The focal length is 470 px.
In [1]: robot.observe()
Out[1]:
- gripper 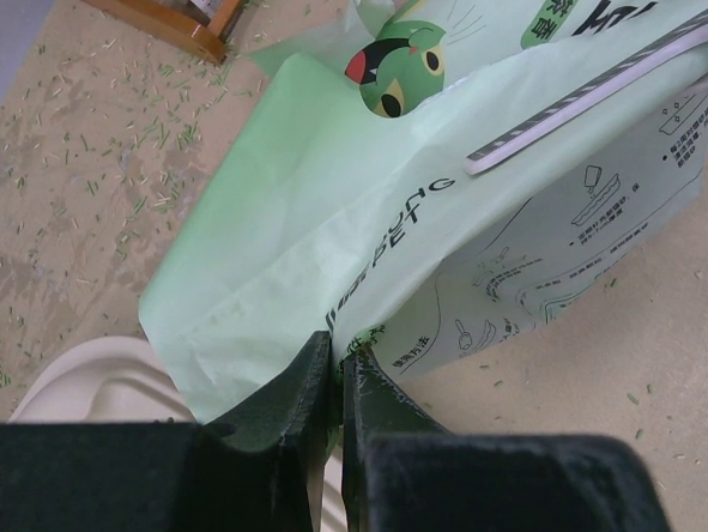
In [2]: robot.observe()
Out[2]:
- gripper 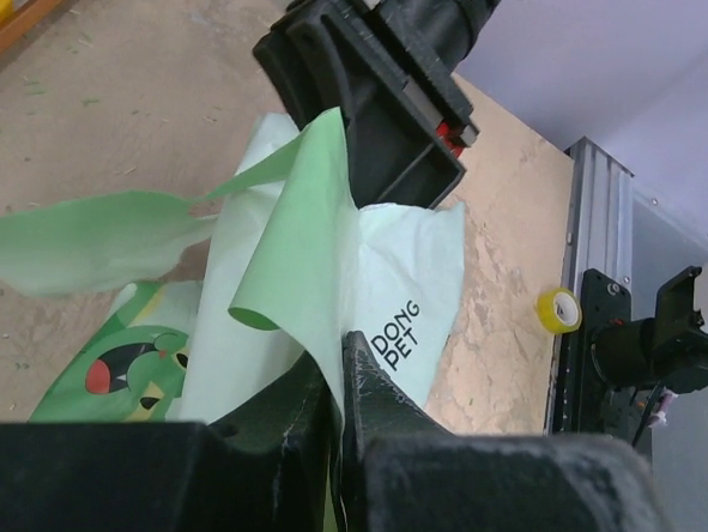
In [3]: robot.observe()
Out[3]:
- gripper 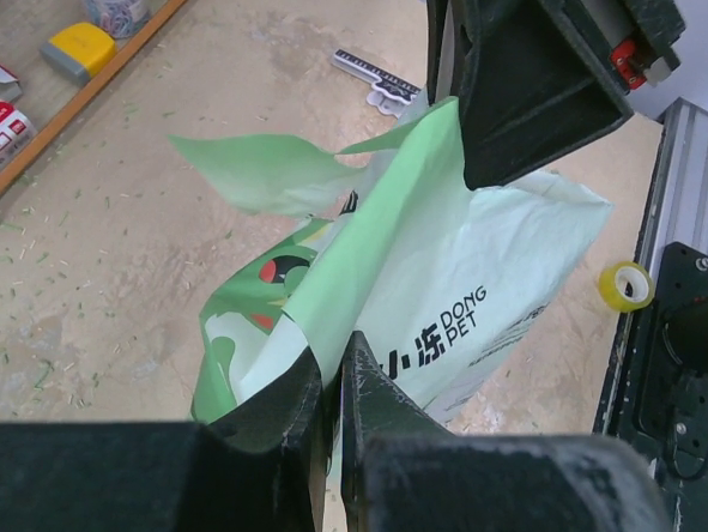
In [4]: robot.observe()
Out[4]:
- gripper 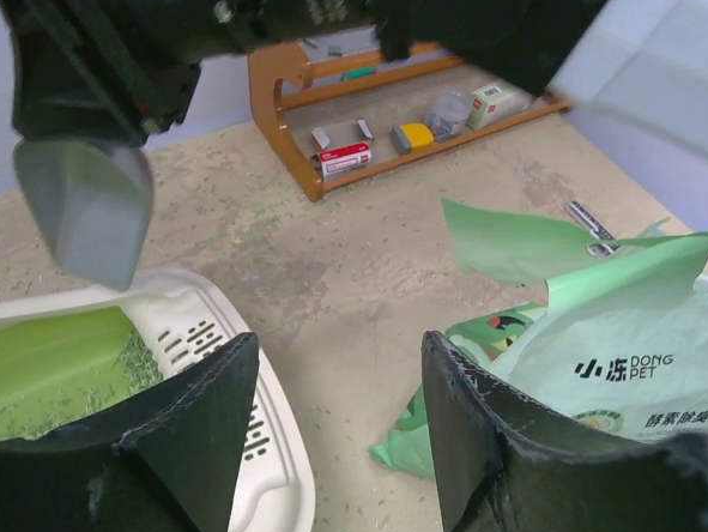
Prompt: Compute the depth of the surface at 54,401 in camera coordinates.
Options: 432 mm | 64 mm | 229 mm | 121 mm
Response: 432 mm

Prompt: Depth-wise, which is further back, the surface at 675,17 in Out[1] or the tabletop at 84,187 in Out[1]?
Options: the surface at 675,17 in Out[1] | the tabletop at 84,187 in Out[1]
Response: the tabletop at 84,187 in Out[1]

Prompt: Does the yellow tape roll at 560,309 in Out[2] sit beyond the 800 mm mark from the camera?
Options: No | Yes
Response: No

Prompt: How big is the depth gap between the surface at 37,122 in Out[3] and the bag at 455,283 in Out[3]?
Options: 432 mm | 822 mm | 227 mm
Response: 227 mm

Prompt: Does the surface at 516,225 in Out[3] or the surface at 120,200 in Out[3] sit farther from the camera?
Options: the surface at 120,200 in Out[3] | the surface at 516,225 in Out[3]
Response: the surface at 120,200 in Out[3]

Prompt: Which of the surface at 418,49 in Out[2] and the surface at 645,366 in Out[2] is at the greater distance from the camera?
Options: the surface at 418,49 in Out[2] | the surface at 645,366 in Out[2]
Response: the surface at 645,366 in Out[2]

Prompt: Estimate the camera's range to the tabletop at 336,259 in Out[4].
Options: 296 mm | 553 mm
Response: 553 mm

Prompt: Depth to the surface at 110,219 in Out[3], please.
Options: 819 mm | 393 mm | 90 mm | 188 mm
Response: 393 mm

